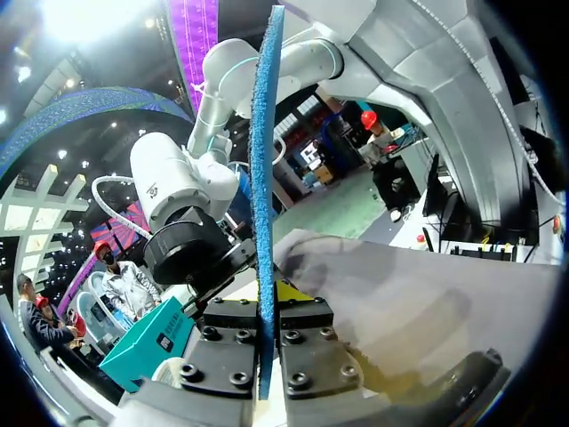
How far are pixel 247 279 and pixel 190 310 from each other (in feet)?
1.805

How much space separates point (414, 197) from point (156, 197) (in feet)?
6.416

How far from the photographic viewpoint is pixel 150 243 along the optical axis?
5.26 inches

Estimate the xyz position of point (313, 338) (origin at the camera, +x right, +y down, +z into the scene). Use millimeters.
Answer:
(15, 52, 64)

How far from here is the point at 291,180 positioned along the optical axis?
6.024m

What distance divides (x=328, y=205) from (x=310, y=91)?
12.012 feet

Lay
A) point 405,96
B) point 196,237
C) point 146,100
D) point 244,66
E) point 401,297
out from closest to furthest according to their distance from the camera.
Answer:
point 196,237 < point 401,297 < point 244,66 < point 405,96 < point 146,100

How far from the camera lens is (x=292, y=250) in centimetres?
68.3

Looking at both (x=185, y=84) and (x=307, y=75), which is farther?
(x=185, y=84)

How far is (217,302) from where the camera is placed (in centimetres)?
8.2

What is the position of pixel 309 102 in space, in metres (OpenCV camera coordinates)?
(0.995, -3.350, 4.965)

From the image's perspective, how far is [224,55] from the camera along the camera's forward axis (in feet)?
0.860

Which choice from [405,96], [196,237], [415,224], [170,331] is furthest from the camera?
[415,224]

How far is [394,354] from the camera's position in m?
0.136

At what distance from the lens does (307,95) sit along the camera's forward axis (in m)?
4.893

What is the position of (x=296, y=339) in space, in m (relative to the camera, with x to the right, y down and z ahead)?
(0.008, 0.050, 0.062)

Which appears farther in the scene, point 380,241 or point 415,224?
point 380,241

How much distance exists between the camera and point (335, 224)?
8.802 ft

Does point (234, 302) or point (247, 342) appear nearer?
point (247, 342)

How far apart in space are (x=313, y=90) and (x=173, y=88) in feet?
12.952

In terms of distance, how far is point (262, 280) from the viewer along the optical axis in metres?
0.078

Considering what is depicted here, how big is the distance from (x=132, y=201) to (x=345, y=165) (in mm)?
7022

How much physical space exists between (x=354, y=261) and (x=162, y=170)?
0.390m
